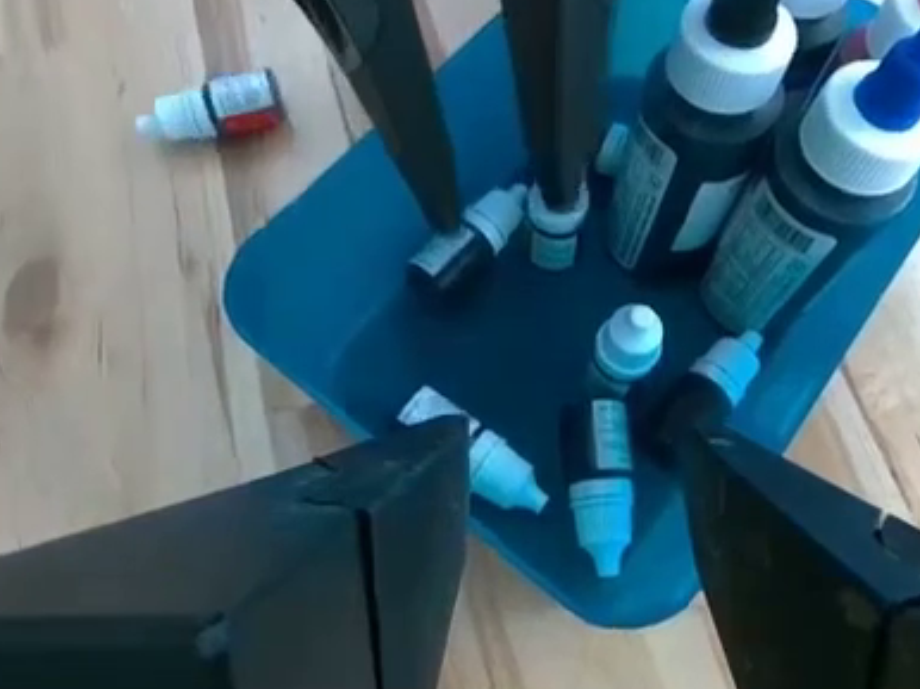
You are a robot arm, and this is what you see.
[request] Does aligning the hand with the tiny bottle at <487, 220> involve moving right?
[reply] No.
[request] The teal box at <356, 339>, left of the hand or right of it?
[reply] Left.
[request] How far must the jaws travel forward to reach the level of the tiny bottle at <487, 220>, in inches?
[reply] ~5.6 inches.
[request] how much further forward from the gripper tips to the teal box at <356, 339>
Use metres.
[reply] ~0.128 metres.
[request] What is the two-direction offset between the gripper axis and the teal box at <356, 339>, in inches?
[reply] 2.4 inches to the left, 1.4 inches down.
